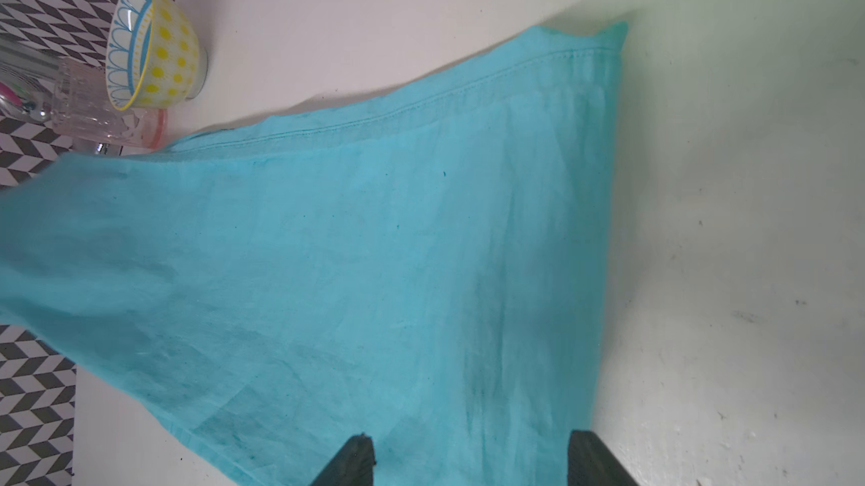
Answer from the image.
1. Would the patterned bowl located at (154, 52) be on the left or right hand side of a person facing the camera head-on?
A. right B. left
A
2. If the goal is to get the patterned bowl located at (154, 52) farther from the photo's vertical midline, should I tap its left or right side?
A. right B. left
A
